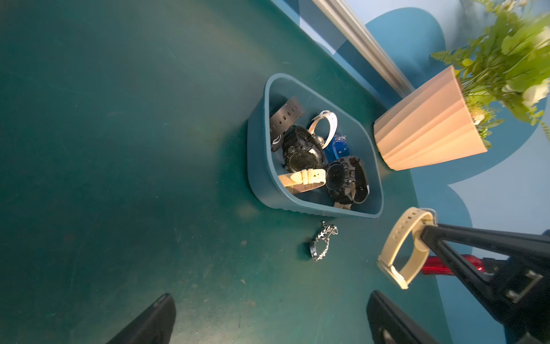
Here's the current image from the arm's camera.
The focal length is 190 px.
gripper tip distance to the cream-strapped watch at (415, 219): 6.5 inches
